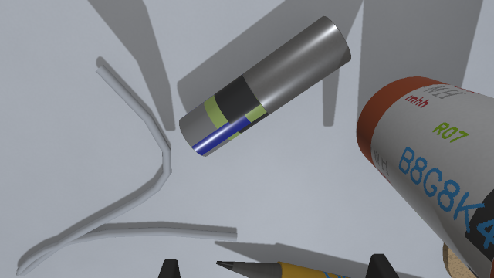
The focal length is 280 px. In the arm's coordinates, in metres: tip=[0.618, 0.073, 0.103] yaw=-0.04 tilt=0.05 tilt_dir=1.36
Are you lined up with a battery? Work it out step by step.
Battery: pixel (266, 86)
Spot straight below the gripper: (262, 194)
Error right in the image ≈ 0.000 m
Error up in the image ≈ 0.057 m
Image right, in the arm's axes = (cos(yaw), sin(yaw)) = (cos(-0.04), sin(-0.04)) = (0.999, -0.040)
Image up, in the arm's axes = (-sin(yaw), cos(yaw)) = (0.040, 0.999)
Move = error right * image right + error up * image up = 0.000 * (0.999, -0.040) + 0.057 * (0.040, 0.999) = (0.002, 0.057) m
Target = tip + move = (0.618, 0.073) + (0.002, 0.057) = (0.620, 0.130) m
Distance to move = sqrt(0.002^2 + 0.057^2) = 0.057 m
Lined up (within 0.02 m)? 0.057 >= 0.02, so no
